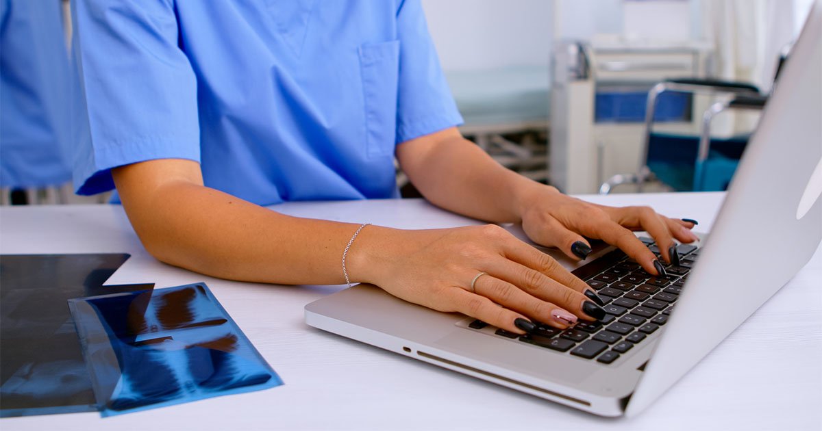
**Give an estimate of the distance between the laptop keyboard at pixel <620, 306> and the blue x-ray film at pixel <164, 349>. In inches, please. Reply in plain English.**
From the laptop keyboard at pixel <620, 306> to the blue x-ray film at pixel <164, 349> it is 12.0 inches.

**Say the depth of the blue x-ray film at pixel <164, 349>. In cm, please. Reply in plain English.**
The camera is separated from the blue x-ray film at pixel <164, 349> by 69.6 centimetres.

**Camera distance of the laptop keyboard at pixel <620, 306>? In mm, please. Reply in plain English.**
Along the camera's viewing axis, the laptop keyboard at pixel <620, 306> is 702 millimetres out.

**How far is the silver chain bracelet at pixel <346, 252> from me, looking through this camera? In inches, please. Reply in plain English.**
Seen from the camera, the silver chain bracelet at pixel <346, 252> lies at a depth of 31.2 inches.

